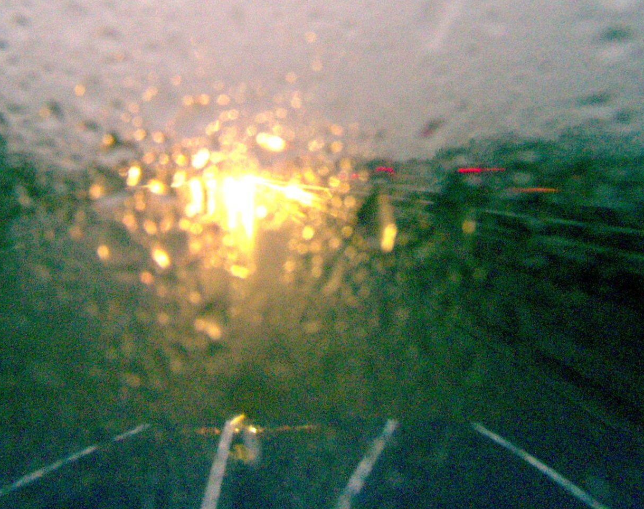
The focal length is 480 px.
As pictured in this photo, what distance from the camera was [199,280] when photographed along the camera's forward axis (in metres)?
7.53

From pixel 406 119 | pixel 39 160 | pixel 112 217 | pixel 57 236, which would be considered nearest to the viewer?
pixel 57 236

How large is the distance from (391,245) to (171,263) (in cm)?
480

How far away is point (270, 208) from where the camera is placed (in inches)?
2225

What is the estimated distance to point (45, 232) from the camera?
1371 cm

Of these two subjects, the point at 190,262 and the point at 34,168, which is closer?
the point at 190,262

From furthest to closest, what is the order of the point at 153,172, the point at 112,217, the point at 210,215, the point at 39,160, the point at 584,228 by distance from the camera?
the point at 153,172 > the point at 39,160 > the point at 112,217 > the point at 584,228 > the point at 210,215

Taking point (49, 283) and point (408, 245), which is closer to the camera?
point (49, 283)

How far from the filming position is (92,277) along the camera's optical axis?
763 centimetres

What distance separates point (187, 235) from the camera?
1227 centimetres

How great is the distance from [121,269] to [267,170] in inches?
1897

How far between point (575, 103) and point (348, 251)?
7.75 meters

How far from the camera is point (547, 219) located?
7.71m

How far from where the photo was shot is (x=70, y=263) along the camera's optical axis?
8815 mm

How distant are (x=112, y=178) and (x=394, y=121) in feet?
113

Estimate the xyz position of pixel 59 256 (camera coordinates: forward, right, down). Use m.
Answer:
(9.45, -5.59, 0.10)

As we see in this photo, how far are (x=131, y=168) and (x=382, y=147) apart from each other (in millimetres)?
38859

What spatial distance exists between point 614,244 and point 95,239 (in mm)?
11017

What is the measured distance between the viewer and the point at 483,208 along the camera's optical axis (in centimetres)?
936

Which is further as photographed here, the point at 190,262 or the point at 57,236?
the point at 57,236

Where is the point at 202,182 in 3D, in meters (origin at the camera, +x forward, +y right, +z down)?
(51.85, -13.69, -7.94)

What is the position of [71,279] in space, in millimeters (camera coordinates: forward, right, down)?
(7429, -4148, 439)

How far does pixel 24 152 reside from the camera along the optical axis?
91.8 feet
